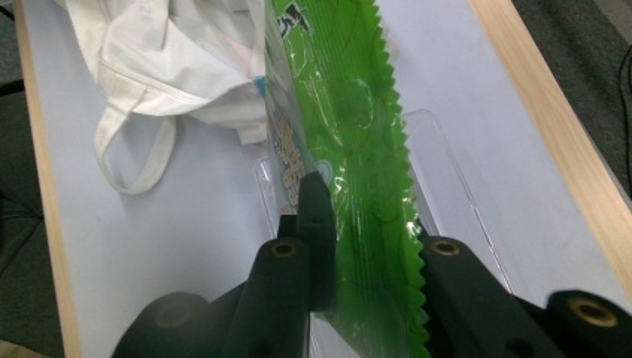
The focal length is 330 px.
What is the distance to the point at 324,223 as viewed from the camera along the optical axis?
0.081 metres

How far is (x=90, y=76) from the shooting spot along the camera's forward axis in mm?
353

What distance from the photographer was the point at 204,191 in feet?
1.065

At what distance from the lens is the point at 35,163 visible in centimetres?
43.2

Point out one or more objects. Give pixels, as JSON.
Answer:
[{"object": "packet", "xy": [351, 149]}]

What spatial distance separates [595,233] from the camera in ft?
1.077

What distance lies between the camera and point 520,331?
0.165 ft

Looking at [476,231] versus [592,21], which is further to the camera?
[592,21]

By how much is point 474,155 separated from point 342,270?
303 mm

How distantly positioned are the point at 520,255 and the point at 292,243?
0.324m

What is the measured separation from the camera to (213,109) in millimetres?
278

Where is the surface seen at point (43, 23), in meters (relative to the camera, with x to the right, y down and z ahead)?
(-0.309, -0.177, 0.367)

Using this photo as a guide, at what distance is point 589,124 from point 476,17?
1.008 meters

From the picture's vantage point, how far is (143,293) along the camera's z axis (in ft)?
0.988

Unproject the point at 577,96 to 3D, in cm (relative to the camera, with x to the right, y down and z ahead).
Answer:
(89.6, -28.2, 109.9)

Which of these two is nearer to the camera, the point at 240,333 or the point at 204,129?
the point at 240,333

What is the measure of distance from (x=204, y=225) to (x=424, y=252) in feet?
0.917

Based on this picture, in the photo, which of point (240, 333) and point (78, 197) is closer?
point (240, 333)
